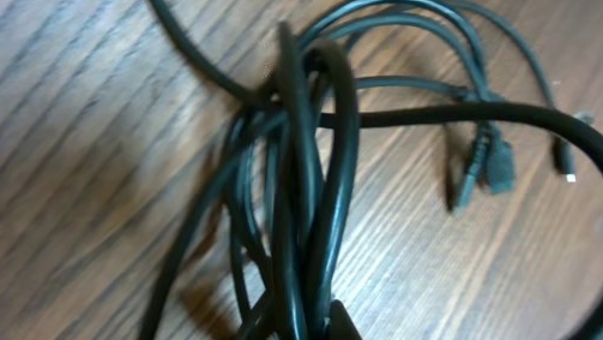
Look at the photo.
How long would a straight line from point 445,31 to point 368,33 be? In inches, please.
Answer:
1.6
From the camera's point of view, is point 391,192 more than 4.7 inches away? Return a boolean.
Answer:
true
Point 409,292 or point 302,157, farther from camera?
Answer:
point 409,292
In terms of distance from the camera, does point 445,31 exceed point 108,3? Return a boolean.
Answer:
true
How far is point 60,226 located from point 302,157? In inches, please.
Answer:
3.7
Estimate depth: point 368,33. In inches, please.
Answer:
6.6
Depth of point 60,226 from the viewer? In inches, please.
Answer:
5.0
